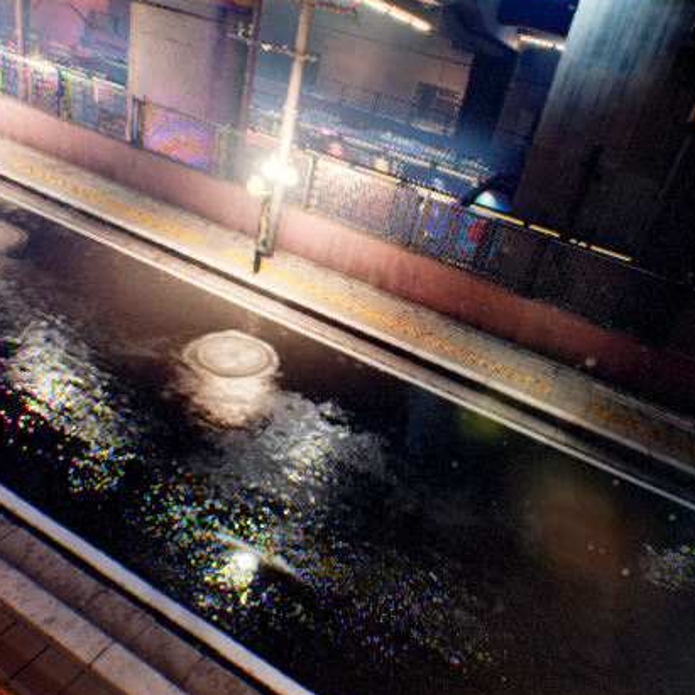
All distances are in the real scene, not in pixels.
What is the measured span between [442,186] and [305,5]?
81.6ft

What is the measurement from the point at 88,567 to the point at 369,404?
13.7 feet

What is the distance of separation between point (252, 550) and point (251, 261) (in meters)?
7.13

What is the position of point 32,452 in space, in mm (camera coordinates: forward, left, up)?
(6303, 3369, -1106)

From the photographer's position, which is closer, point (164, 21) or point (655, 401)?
point (655, 401)

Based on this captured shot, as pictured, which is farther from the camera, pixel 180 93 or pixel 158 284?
pixel 180 93

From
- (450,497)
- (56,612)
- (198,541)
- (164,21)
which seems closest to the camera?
(56,612)

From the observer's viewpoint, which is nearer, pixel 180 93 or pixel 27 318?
pixel 27 318

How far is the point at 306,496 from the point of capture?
646 centimetres

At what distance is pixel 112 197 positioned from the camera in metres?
13.3

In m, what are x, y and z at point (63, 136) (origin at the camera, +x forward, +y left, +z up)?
(14.53, 7.35, 5.58)

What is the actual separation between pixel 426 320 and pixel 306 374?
328 cm

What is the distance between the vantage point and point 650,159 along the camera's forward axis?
1748 centimetres

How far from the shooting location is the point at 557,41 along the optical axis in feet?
102

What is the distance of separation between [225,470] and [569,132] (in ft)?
58.0

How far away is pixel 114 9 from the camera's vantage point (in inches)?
1833

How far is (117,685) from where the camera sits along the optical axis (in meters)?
4.27

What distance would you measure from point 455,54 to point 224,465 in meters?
52.5

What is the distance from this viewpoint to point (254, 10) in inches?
532

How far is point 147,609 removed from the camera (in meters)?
5.01

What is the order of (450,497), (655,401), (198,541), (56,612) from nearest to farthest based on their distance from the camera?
(56,612)
(198,541)
(450,497)
(655,401)

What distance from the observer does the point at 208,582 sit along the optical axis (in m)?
5.32

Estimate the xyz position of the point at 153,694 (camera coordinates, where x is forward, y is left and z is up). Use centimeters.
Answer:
(425, 138, -249)
